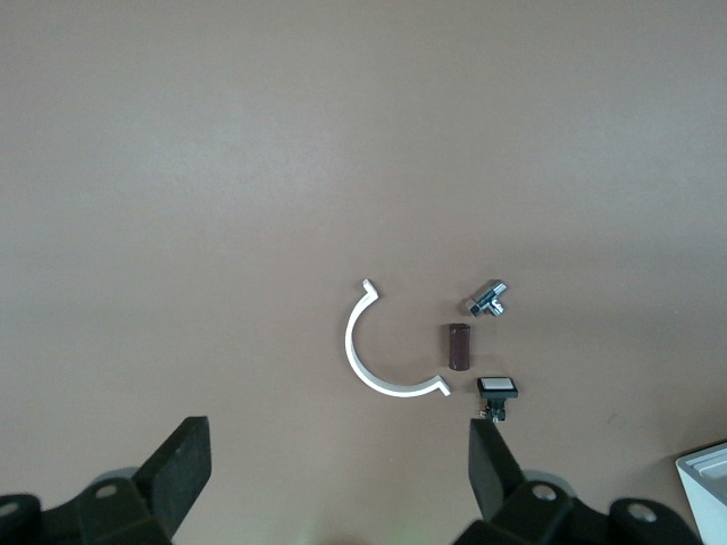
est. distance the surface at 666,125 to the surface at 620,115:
60 millimeters
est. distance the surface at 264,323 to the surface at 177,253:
157 millimeters
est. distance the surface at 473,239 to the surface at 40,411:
710 millimeters
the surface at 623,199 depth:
582 millimeters
